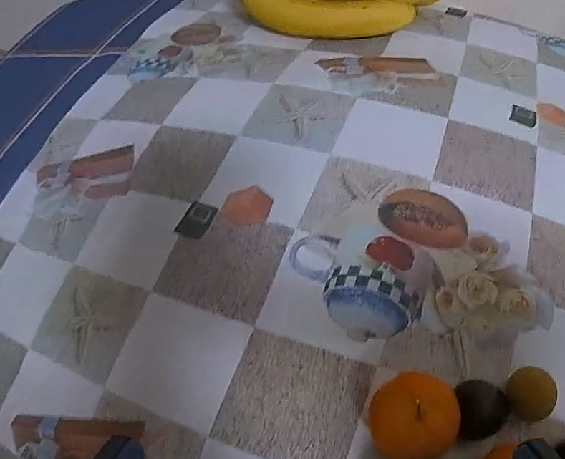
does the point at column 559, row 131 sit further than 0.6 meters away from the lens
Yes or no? No.
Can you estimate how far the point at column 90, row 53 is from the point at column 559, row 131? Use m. About 0.453 meters.
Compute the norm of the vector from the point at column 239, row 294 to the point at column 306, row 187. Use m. About 0.079 meters.
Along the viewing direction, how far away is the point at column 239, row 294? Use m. About 0.233 meters.
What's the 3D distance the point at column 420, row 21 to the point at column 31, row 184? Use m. About 0.371 meters.
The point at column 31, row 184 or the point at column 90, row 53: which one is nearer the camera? The point at column 31, row 184.
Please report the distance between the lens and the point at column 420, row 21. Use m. About 0.377 meters.
